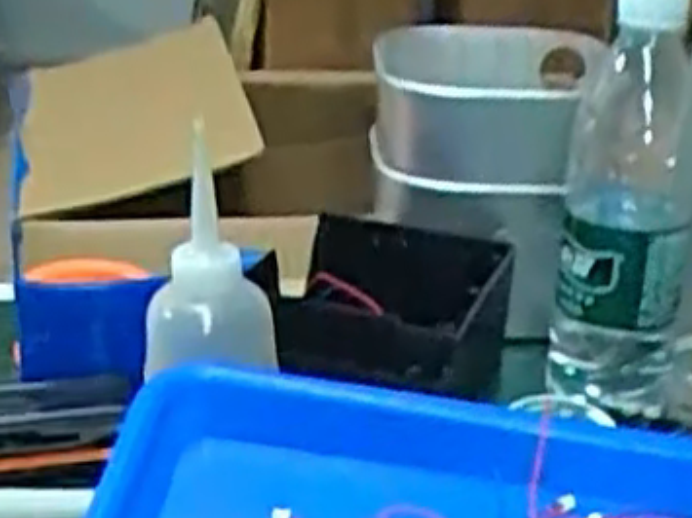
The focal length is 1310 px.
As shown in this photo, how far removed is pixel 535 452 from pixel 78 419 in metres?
0.219

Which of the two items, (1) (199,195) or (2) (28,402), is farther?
(1) (199,195)

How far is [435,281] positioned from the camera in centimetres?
74.1

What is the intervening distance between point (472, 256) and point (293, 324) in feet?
0.403

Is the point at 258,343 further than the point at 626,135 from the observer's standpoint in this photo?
No

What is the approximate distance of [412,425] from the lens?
0.539 metres

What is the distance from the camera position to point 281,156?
1.276 metres

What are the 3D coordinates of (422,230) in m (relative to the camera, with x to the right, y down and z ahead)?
(0.042, -0.016, 0.724)

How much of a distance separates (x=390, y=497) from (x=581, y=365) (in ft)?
0.539

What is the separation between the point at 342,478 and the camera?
55.2 centimetres

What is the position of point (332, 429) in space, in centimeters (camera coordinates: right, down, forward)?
(-0.6, 7.1, 54.7)

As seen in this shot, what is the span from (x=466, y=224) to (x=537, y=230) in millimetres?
42

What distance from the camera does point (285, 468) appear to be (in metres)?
0.551

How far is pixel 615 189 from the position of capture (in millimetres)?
643

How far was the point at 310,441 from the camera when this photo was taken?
0.549m

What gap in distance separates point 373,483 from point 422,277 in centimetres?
21.3

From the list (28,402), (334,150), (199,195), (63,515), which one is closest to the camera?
(63,515)

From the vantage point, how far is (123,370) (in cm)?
66.3

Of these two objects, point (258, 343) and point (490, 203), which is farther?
point (490, 203)

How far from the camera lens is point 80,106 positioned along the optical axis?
1.161m

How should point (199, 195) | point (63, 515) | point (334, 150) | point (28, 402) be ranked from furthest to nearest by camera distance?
point (334, 150) → point (199, 195) → point (28, 402) → point (63, 515)

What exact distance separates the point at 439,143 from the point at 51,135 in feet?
1.945

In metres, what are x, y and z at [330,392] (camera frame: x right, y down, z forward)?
(-0.007, 0.056, 0.548)
